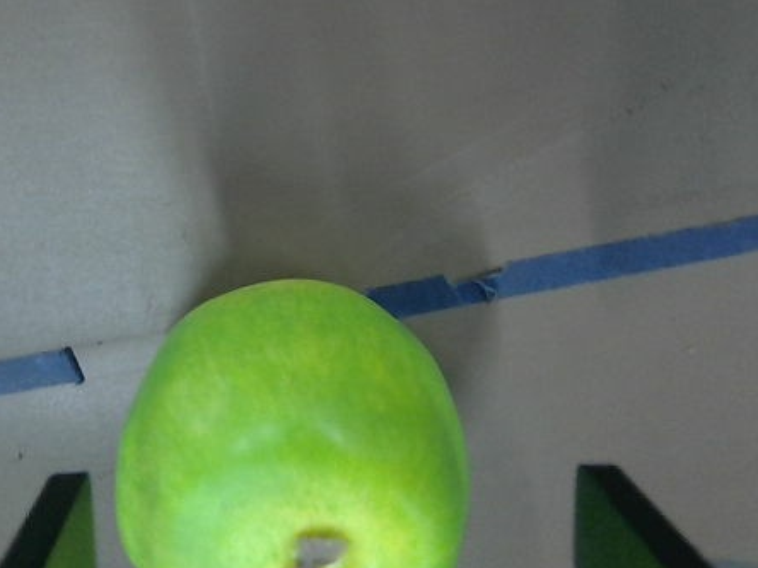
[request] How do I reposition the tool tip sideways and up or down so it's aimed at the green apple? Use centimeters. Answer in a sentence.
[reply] The sideways and vertical offset from the gripper's axis to the green apple is 0.8 cm left and 0.8 cm up.
